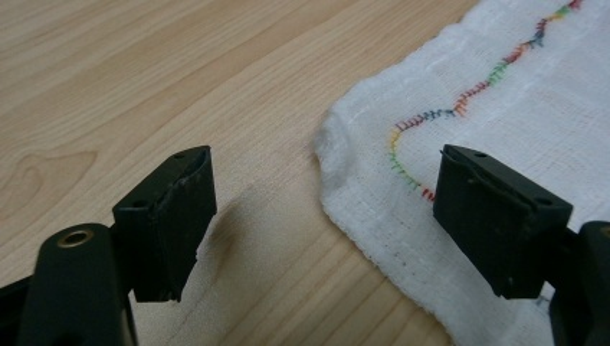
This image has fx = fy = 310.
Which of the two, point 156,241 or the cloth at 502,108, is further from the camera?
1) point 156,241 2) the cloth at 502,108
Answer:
2
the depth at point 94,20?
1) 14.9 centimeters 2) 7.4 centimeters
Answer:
1
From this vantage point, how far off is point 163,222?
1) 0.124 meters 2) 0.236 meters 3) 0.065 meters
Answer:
3
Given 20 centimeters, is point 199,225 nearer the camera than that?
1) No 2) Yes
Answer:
2
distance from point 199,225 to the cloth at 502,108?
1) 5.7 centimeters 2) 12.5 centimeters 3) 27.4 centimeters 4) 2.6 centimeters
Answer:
2
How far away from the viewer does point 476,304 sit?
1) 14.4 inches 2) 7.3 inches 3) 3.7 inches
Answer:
3
